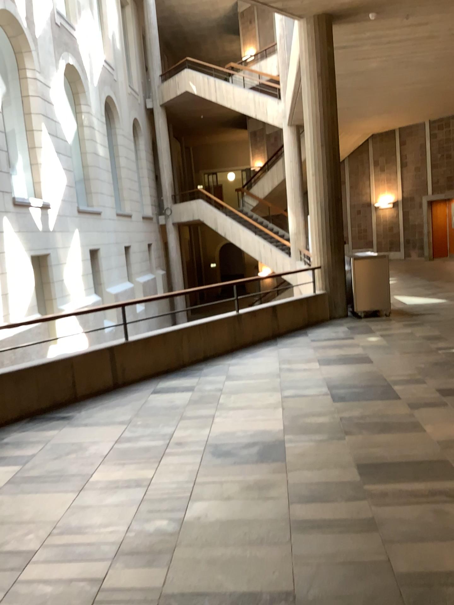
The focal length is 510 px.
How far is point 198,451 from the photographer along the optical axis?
3.74 meters

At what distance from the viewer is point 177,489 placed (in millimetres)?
3209

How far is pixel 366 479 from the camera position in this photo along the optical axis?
10.3ft

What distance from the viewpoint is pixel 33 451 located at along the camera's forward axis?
4.04 metres

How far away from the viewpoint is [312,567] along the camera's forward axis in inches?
93.7

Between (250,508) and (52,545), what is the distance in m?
1.10

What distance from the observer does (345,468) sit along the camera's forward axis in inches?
130

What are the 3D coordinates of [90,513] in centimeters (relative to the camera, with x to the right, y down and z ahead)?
(-81, 130, 303)

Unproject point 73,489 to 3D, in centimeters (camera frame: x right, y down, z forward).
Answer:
(-101, 128, 334)

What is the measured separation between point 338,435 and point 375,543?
1.32 meters

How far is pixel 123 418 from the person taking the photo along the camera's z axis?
15.2 ft

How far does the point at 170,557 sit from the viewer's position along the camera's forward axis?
254cm

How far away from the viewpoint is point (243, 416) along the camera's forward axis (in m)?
4.39

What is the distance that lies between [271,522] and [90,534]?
3.30 feet

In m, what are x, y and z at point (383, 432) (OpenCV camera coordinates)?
(1.18, 1.03, 3.81)
